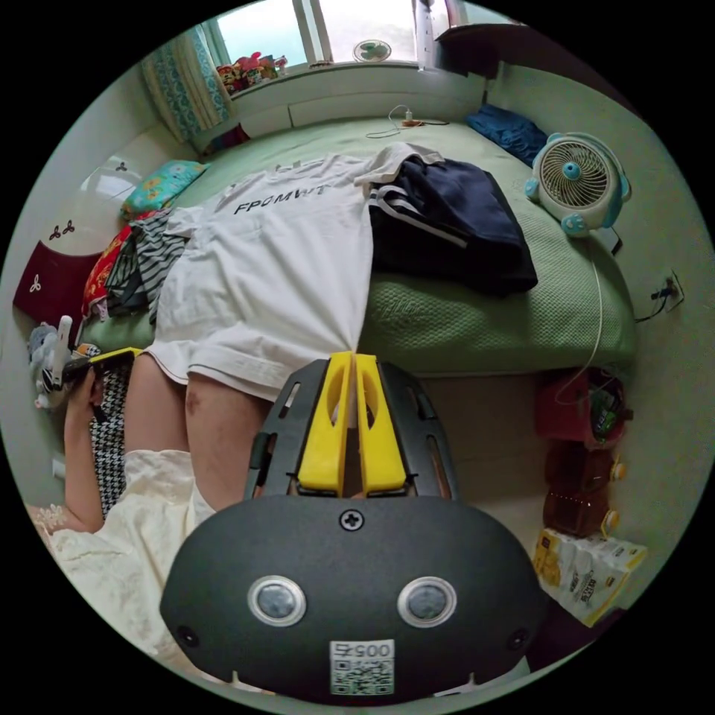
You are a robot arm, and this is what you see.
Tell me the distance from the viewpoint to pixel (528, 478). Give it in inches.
About 26.6 inches from the camera.
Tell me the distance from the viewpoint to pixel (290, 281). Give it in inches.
About 14.6 inches from the camera.
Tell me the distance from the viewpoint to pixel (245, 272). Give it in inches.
About 16.0 inches from the camera.
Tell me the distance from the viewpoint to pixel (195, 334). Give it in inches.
About 15.3 inches from the camera.
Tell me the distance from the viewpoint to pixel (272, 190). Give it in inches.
About 20.3 inches from the camera.
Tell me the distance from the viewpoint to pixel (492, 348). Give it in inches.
About 13.5 inches from the camera.
